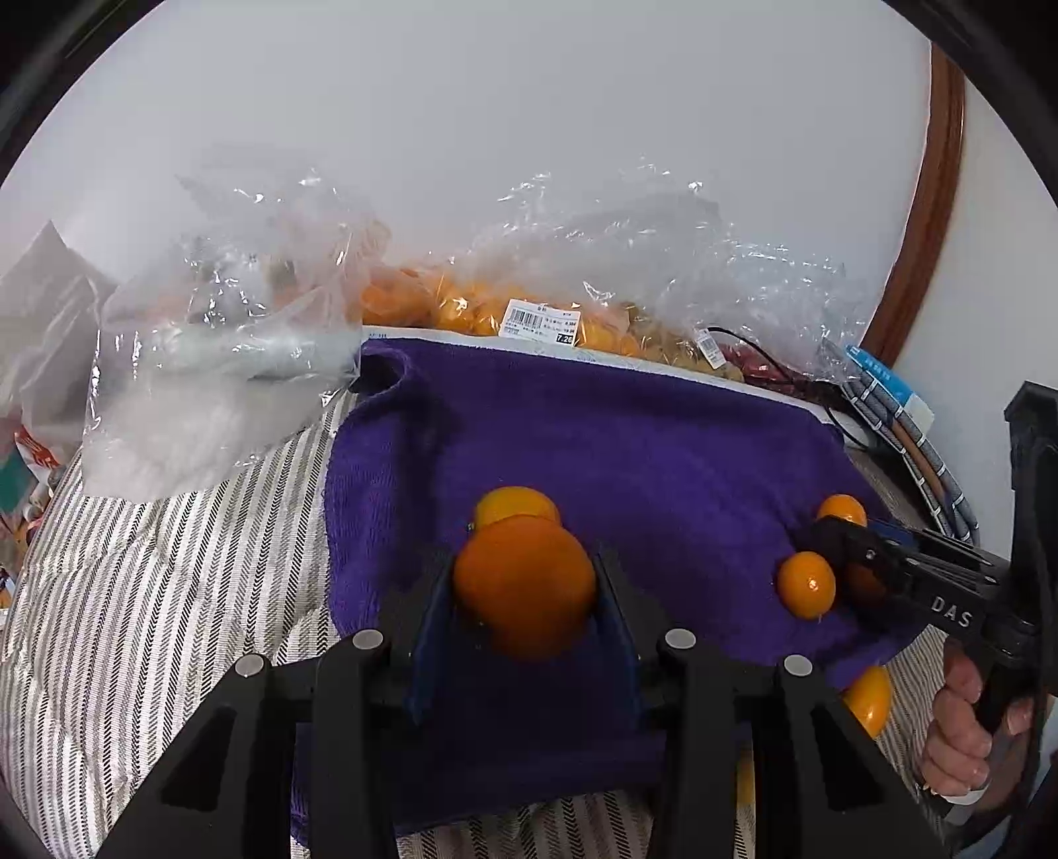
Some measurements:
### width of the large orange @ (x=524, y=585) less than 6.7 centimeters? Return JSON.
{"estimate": true}

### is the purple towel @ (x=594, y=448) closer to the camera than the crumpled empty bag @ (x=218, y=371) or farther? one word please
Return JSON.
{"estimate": "farther"}

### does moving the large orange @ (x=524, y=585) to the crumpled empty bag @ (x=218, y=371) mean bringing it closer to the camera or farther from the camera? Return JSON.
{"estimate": "farther"}

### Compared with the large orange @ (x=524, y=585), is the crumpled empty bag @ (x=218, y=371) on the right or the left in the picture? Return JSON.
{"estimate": "left"}

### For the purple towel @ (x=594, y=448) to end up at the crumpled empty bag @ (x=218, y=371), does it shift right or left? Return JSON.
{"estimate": "left"}

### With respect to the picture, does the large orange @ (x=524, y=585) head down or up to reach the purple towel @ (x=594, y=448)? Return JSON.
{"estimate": "up"}

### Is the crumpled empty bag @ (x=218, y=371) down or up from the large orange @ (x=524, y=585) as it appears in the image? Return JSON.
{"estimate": "up"}

